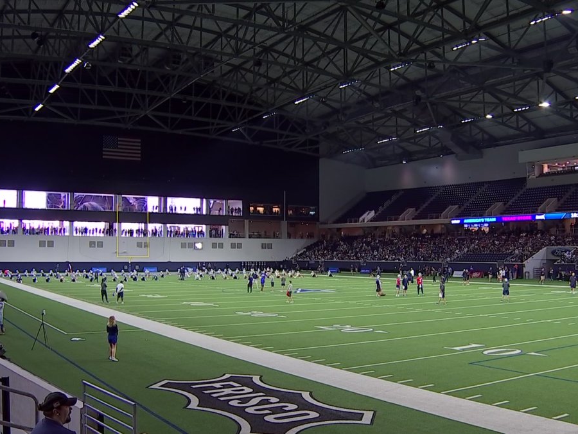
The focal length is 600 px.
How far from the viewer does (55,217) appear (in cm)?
6395

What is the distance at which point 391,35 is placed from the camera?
42098mm

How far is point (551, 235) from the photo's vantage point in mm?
58415

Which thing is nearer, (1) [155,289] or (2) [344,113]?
(1) [155,289]

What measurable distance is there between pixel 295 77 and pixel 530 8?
2411 cm

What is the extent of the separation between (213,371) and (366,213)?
64.8 m

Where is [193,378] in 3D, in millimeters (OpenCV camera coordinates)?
(-2151, 3633, 13496)

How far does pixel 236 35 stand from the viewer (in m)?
37.6

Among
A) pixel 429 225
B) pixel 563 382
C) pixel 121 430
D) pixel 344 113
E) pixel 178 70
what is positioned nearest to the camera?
pixel 121 430

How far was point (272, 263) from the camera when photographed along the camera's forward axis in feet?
253

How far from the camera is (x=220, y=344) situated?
17.9 meters

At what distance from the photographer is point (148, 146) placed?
223 feet

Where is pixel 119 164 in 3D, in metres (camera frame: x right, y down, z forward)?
(-18.77, -5.75, 66.00)

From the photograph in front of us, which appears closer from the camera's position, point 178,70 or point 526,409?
point 526,409

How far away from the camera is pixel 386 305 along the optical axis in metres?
30.7

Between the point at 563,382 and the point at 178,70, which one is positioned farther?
the point at 178,70

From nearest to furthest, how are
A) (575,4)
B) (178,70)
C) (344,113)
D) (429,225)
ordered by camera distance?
(575,4)
(178,70)
(344,113)
(429,225)

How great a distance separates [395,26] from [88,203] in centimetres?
4135

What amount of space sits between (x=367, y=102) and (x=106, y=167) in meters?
29.2

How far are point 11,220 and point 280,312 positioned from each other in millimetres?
45344

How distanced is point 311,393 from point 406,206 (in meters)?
64.2

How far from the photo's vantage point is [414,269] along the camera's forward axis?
204 feet

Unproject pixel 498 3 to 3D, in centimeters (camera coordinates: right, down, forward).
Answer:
(1225, -1250, 3540)
